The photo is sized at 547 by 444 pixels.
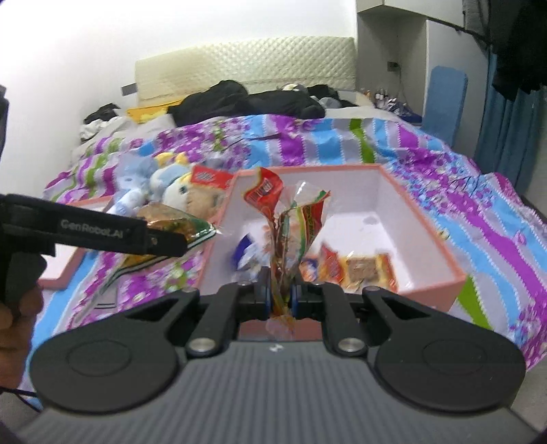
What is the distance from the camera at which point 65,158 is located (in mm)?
1394

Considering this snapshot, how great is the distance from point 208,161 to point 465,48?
2113 mm

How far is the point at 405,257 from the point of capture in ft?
1.313

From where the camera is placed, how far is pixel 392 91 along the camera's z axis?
6.199 ft

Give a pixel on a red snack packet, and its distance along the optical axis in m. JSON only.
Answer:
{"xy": [291, 218], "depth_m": 0.119}

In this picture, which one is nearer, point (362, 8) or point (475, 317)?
point (475, 317)

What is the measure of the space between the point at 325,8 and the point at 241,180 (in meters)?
1.964

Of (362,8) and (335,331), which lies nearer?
(335,331)

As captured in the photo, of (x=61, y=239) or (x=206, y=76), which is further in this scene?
(x=206, y=76)

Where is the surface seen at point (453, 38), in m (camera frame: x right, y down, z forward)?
(1.339, -1.318, 1.231)

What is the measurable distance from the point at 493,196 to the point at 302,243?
72.6cm

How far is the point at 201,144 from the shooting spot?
0.757m

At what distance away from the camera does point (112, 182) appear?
74.1cm

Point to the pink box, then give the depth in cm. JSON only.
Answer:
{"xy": [427, 252], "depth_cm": 31.8}

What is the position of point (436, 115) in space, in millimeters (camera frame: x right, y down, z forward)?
(1129, -684, 1456)

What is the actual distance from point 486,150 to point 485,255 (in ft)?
6.775

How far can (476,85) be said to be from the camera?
1.444m

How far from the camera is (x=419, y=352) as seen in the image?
0.047 meters

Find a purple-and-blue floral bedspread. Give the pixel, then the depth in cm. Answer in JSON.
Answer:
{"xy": [444, 164], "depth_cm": 68.6}

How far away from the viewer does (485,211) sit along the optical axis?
499mm
